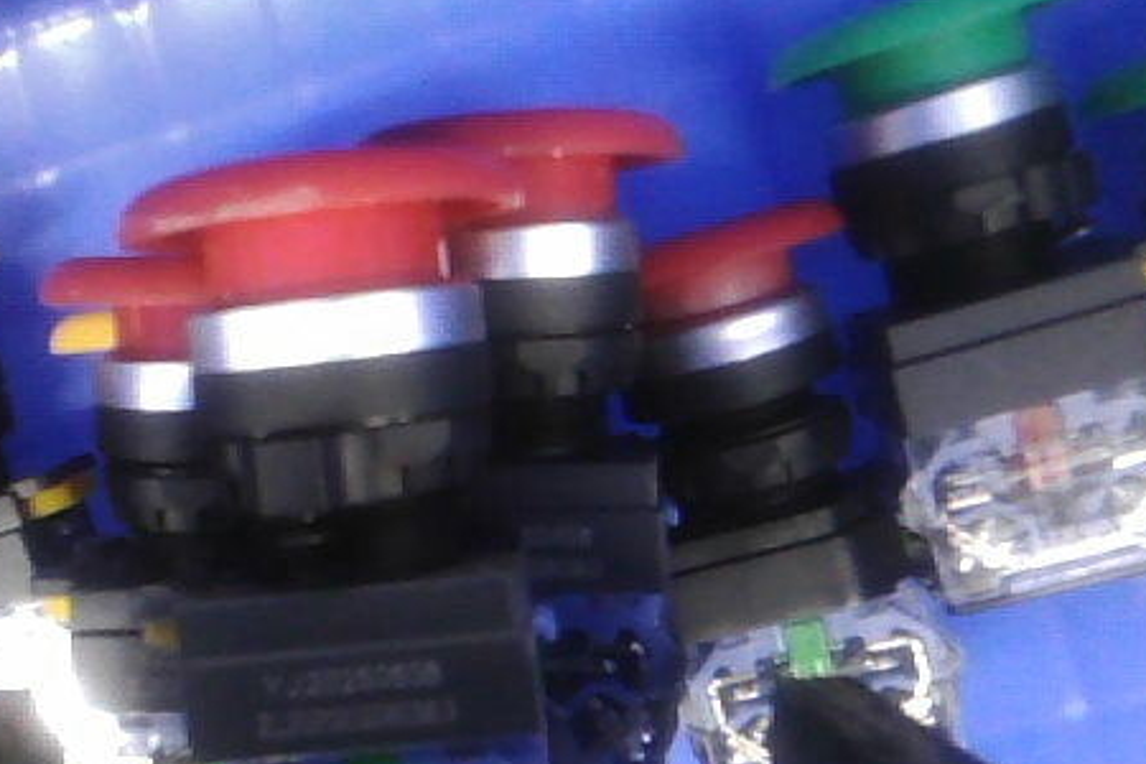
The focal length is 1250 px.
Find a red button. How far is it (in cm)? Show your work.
Position in the image: (317, 220)
Endpoints: (126, 245), (519, 201)
Size in pixels = sqrt((519 - 126)^2 + (245 - 201)^2) = 395 px
Real size ≈ 3.5 cm
Distance from the camera = focal length * real size / size in pixels = 1250 * 3.5 / 395 = 11.1 cm
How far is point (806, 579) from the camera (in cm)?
15.8
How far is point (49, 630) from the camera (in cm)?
17.3
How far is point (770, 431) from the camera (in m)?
0.158
